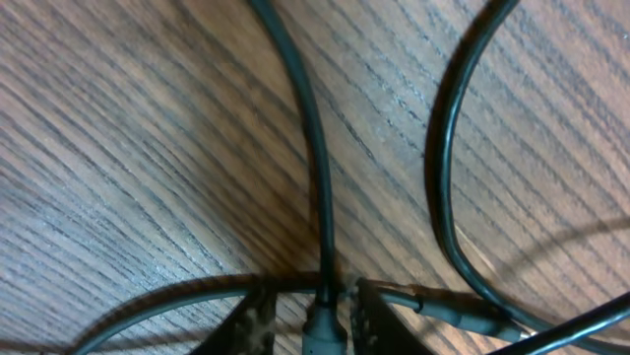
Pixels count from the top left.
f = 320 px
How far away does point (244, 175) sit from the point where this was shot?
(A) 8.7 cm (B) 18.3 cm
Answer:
(A)
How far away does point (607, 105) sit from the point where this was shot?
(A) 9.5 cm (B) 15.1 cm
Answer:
(A)
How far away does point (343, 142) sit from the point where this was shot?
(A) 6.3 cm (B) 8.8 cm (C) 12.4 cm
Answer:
(B)
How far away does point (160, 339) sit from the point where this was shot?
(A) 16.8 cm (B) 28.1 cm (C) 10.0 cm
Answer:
(C)
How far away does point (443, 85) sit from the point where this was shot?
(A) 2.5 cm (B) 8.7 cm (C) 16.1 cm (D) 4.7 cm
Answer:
(B)
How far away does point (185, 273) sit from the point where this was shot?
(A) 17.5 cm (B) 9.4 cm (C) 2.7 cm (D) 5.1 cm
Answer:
(B)
